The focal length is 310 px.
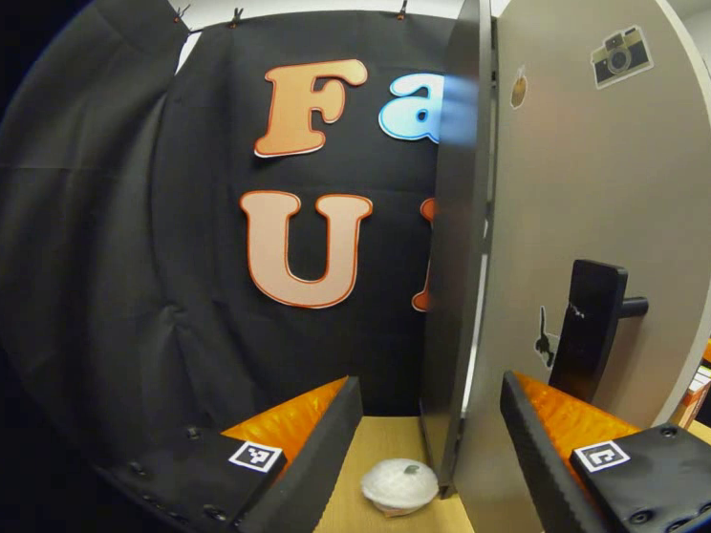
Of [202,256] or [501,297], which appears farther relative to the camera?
[202,256]

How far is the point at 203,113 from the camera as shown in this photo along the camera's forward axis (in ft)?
2.21

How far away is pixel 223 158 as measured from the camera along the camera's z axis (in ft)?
2.30

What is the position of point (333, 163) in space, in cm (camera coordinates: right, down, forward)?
(-6.2, -26.9, 68.3)

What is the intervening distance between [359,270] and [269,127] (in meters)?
0.47

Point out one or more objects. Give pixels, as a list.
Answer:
- black handle (591, 329)

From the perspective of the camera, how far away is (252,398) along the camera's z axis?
32.42 inches

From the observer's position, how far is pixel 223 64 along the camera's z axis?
25.45 inches

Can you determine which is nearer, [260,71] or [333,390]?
[333,390]

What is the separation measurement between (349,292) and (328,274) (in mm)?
71

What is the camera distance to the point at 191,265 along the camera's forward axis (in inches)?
29.50

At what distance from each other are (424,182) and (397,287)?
0.956ft

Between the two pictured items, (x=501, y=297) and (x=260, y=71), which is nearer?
(x=501, y=297)

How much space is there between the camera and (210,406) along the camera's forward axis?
80.0 centimetres

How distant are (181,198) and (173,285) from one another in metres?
0.26

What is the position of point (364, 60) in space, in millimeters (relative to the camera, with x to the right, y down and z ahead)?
(-16, -606, 638)

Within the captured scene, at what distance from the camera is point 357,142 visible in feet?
2.20

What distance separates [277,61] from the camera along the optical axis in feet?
2.12
